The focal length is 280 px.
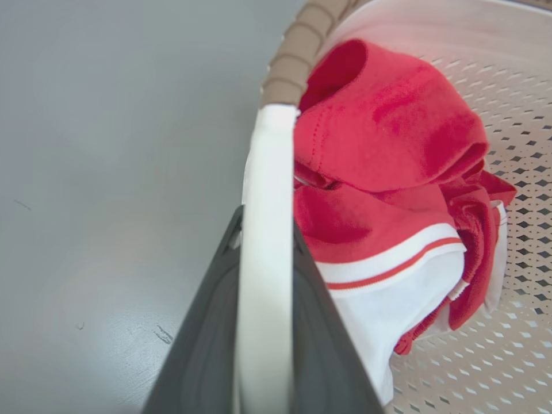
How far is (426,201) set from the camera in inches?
5.95

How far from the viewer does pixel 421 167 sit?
0.137 metres

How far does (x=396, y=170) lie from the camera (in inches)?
5.22

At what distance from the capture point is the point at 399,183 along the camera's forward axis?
0.440 ft

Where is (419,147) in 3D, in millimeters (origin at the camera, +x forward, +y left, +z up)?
(135, -67, 28)

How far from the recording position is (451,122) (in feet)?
0.444

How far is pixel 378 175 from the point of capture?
12.9 cm

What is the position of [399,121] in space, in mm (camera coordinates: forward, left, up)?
(130, -56, 39)

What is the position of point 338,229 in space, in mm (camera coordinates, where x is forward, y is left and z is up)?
(124, -27, -9)

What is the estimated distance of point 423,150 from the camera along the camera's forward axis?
5.35 inches

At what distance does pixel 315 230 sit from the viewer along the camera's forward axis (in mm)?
126

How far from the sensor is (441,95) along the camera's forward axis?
0.439 ft
